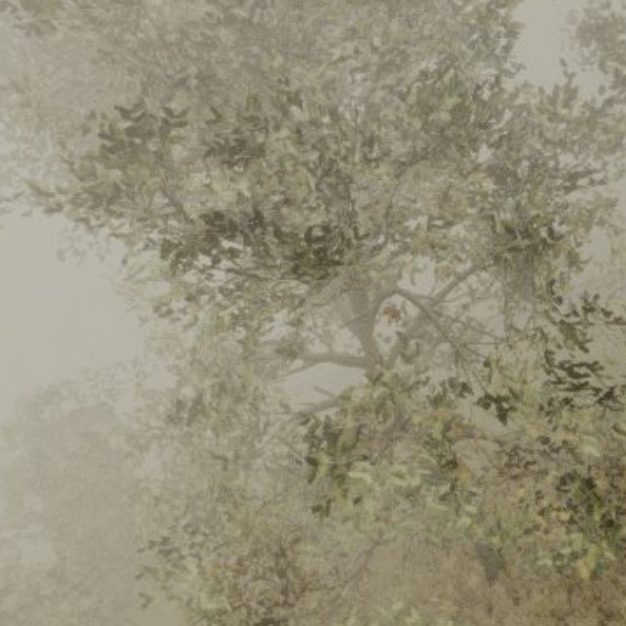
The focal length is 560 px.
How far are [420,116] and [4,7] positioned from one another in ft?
16.5

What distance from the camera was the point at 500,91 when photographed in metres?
6.93

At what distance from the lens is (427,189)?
24.6 feet

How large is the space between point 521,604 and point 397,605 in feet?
14.5

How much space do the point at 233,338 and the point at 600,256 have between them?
2946 centimetres

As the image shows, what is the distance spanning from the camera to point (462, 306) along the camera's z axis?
11264 millimetres

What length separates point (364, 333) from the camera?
459 inches

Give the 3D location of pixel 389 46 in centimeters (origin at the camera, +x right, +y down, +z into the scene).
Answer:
(91, -320, 624)

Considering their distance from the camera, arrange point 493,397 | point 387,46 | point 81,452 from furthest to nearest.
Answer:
point 81,452 → point 387,46 → point 493,397

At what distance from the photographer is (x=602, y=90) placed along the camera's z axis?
9945mm

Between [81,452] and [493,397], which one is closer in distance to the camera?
[493,397]

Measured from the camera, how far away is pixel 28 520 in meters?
20.9

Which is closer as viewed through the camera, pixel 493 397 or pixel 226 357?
pixel 493 397

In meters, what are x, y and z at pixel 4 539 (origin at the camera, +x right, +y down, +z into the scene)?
(-10.01, 7.18, 20.45)

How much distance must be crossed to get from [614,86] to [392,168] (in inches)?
221

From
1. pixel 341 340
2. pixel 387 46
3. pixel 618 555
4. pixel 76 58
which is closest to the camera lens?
pixel 387 46

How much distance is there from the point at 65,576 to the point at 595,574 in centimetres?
1293

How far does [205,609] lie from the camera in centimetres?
750

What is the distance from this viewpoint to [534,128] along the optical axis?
34.5 ft

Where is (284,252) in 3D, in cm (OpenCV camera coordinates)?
(-23, -57, 491)

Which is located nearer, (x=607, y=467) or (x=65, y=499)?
(x=607, y=467)

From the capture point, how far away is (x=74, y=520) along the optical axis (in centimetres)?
1919
